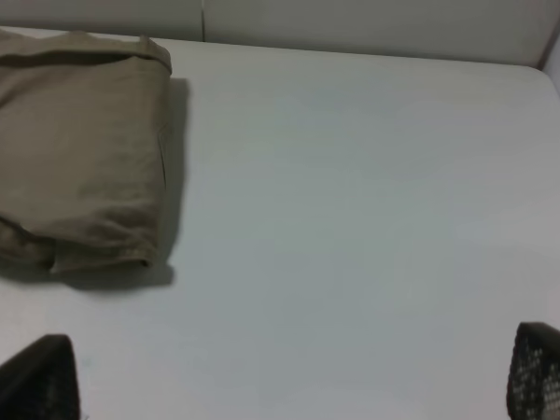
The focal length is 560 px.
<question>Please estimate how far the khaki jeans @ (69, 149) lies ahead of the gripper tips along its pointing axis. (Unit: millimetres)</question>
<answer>372</answer>
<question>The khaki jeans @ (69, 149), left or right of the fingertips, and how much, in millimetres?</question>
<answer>left by 176</answer>
